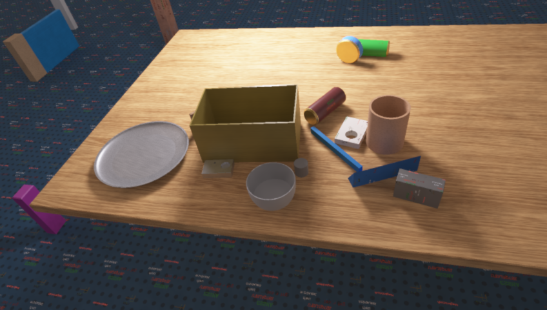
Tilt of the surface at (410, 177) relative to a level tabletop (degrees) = 0
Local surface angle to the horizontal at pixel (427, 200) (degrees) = 90
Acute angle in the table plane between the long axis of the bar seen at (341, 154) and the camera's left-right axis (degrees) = 58
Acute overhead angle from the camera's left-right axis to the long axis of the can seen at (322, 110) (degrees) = 46
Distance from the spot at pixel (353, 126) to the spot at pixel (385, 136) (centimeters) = 12
